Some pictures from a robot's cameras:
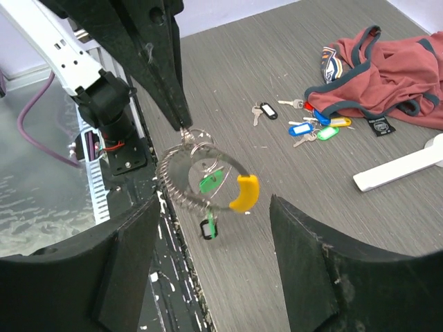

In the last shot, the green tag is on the right.
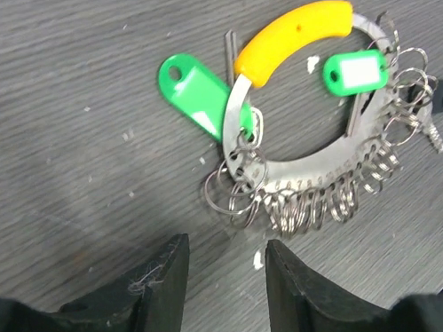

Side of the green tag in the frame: right.
